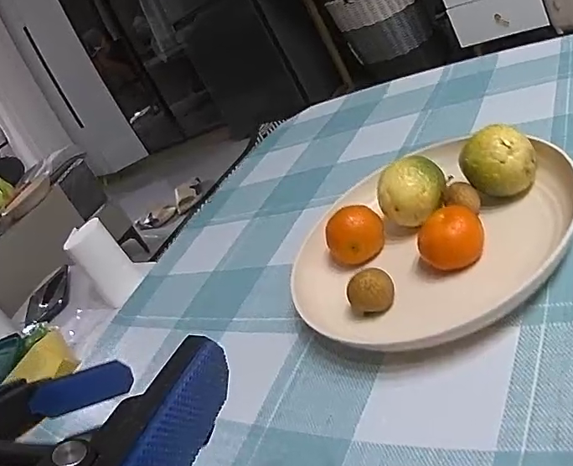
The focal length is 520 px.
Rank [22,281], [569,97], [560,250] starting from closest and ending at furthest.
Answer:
[560,250] → [569,97] → [22,281]

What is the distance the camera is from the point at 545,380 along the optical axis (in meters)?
0.233

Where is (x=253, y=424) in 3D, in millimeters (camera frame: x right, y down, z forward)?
(-28, 129, 335)

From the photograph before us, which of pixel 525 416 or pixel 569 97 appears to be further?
pixel 569 97

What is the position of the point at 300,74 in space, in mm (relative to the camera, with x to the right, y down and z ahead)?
(46, -759, 2409)

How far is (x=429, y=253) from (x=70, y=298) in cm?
96.0

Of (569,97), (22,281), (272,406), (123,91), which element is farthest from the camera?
(123,91)

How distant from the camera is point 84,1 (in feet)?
9.744

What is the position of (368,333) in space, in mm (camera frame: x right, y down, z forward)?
(52, 66, 328)

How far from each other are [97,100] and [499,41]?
2.743m

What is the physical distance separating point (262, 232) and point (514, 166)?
0.939ft

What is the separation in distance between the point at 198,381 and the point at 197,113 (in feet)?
10.316

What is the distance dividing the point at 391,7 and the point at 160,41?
150.9 cm

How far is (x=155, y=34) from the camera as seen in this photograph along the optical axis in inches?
112.42

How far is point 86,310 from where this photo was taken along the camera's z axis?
3.180ft

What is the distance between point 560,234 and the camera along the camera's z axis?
293mm

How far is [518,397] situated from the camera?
9.28 inches

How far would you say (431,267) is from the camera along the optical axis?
348mm

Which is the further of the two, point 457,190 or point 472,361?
point 457,190

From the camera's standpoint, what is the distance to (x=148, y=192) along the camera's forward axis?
3.043m

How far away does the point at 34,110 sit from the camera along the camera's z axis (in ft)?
11.750

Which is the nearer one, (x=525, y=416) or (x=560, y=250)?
(x=525, y=416)

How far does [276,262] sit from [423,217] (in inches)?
6.41
